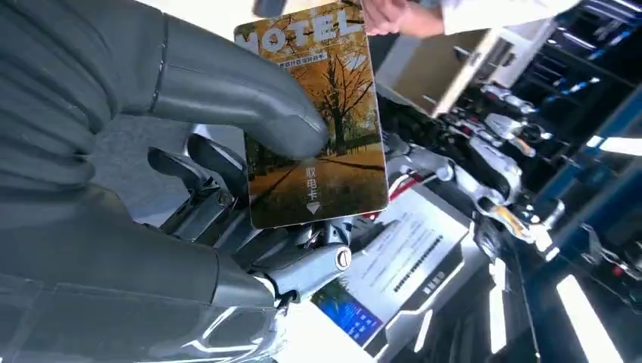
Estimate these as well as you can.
Question: depth of pixel (x=418, y=147)
Use a full sentence.
Answer: The depth of pixel (x=418, y=147) is 6.2 feet.

Question: How far is it from pixel (x=507, y=207) over to pixel (x=546, y=204)? Use a full sentence.
Answer: A straight line from pixel (x=507, y=207) to pixel (x=546, y=204) would be 0.7 feet long.

Question: distance camera pixel (x=507, y=207)
Use a full sentence.
Answer: As far as I can tell, pixel (x=507, y=207) is 6.3 feet from the camera.

Question: the depth at pixel (x=546, y=204)? Use a full sentence.
Answer: The distance between the lens and pixel (x=546, y=204) is 6.2 feet.

